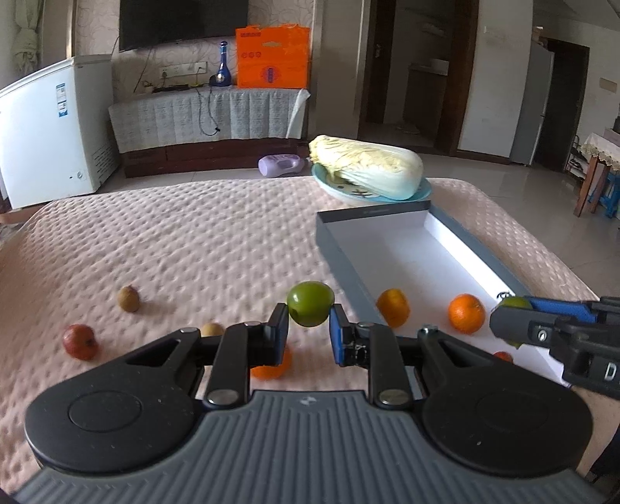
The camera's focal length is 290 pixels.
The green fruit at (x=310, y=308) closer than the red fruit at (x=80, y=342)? Yep.
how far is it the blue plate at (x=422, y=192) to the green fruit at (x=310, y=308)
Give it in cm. 37.1cm or so.
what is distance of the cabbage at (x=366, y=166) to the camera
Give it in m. Close to 0.439m.
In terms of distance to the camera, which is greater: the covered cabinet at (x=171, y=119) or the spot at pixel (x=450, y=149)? The spot at pixel (x=450, y=149) is deeper.
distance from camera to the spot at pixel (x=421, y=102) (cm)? It's 286.3cm away.
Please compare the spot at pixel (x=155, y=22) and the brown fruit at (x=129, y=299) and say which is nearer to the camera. That's the brown fruit at (x=129, y=299).
